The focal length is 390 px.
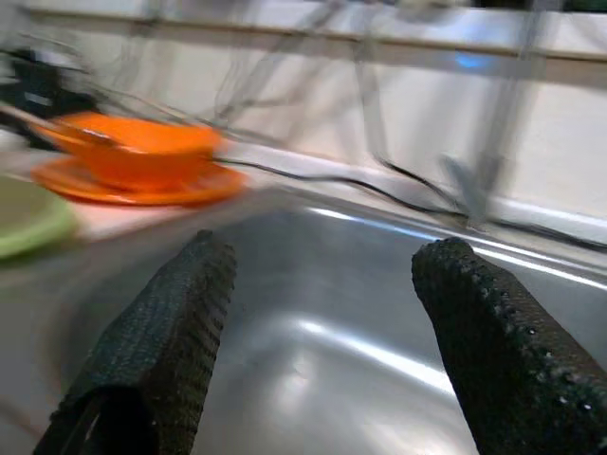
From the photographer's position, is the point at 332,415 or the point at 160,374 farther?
the point at 332,415

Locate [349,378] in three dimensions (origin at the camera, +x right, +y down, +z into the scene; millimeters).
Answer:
(52, 179, 432)

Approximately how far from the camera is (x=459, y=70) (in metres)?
0.451

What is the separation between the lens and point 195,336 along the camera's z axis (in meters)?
0.069

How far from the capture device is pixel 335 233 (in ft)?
1.469

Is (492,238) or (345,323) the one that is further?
(345,323)

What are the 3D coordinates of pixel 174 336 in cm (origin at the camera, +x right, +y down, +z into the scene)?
(-2.1, 1.9, 6.1)

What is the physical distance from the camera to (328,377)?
432 mm

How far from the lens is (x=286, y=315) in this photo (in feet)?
1.542

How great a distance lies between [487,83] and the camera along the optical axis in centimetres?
44.2

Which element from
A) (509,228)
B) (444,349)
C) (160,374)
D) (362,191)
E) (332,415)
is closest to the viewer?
(160,374)

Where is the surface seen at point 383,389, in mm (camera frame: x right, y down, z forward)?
(89, 187, 423)

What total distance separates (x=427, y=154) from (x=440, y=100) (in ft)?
0.225

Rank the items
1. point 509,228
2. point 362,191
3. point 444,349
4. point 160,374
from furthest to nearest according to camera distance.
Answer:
point 362,191 → point 509,228 → point 444,349 → point 160,374

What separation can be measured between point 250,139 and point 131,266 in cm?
35.6

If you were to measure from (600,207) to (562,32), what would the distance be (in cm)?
19.4

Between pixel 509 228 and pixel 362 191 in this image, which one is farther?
pixel 362 191

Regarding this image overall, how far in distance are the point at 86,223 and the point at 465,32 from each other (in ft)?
1.408

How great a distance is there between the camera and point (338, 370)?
0.441 metres

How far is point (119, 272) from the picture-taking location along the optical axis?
0.280m

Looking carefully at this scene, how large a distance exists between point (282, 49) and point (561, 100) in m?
0.357

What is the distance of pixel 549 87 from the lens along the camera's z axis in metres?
0.414

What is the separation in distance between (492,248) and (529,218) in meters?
0.091
